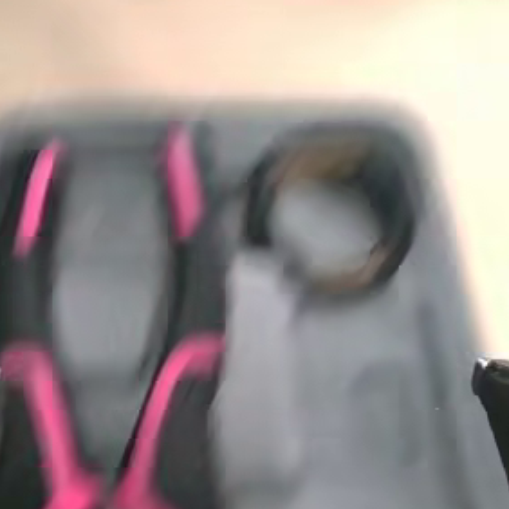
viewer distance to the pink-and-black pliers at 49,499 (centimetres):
15.1
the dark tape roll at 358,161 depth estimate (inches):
7.9
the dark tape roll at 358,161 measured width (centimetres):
4.6
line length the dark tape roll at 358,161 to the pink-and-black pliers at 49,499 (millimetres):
124
